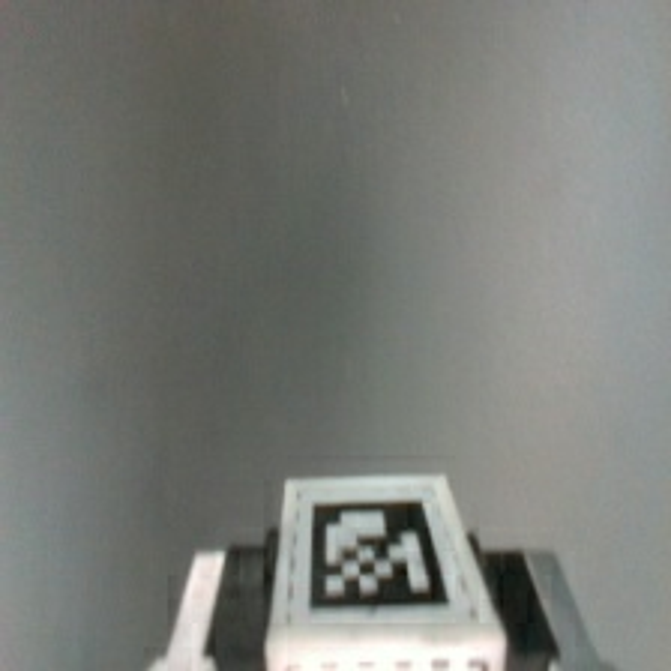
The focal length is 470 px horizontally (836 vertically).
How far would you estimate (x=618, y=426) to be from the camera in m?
0.184

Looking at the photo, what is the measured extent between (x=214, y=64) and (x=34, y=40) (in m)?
0.056

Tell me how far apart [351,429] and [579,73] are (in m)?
0.107

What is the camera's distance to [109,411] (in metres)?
0.166

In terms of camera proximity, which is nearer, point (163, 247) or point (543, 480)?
point (163, 247)

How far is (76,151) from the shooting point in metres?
0.155

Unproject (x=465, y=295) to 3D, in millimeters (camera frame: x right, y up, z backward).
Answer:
(46, 7, -172)

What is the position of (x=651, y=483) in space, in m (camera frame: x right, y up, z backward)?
(0.123, -0.034, -0.188)

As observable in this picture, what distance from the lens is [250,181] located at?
161 mm

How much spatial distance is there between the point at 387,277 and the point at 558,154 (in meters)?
0.065

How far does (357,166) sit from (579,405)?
10.0cm

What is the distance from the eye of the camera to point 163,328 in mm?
165

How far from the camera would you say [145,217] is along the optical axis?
0.523 feet

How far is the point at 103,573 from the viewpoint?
0.569 ft

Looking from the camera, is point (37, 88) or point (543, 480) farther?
point (543, 480)

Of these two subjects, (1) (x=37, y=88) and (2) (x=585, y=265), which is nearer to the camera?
(1) (x=37, y=88)

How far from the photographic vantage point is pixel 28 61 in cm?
15.1

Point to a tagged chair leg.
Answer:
(381, 564)
